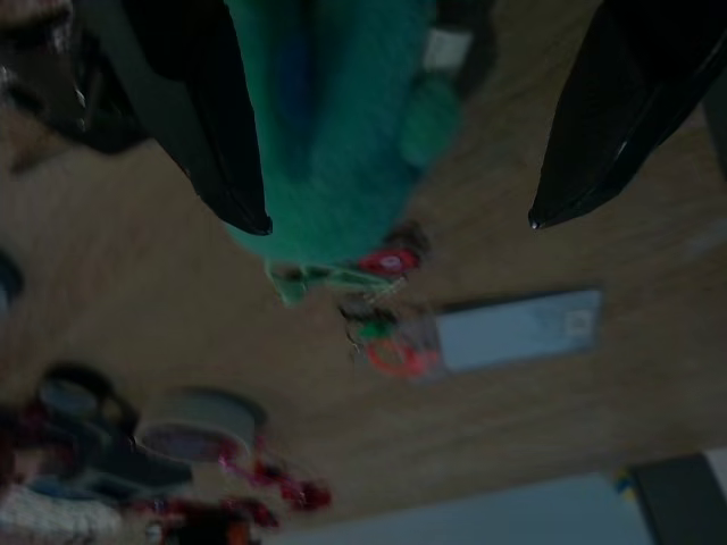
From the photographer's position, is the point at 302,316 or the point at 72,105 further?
the point at 302,316

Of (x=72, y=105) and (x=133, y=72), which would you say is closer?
(x=133, y=72)

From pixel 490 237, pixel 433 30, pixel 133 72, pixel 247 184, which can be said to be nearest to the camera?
pixel 133 72

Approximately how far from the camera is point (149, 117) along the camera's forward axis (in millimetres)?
67

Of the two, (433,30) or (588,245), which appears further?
(588,245)

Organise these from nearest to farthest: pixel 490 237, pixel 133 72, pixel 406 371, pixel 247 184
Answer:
pixel 133 72 < pixel 247 184 < pixel 490 237 < pixel 406 371

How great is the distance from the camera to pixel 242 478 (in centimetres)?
47.2

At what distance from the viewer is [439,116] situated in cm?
13.6

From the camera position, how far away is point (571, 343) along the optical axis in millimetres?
280

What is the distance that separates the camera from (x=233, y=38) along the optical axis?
0.257 ft

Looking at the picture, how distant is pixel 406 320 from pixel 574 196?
171 mm

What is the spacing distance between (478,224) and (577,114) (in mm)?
116

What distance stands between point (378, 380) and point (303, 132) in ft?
0.707

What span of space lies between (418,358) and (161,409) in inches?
7.58

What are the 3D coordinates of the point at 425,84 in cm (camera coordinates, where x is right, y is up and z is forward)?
(1.9, 5.7, 13.2)

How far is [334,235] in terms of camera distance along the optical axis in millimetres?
160

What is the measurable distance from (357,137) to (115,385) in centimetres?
26.9

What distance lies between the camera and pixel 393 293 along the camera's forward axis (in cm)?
23.7

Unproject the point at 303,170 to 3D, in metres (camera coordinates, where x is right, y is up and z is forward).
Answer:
(-0.018, 0.033, 0.141)

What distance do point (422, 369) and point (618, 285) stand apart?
0.421ft

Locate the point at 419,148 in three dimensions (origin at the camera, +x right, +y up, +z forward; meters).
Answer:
(0.018, 0.041, 0.141)

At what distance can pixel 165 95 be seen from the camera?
0.064 metres

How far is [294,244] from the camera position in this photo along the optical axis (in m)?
0.162
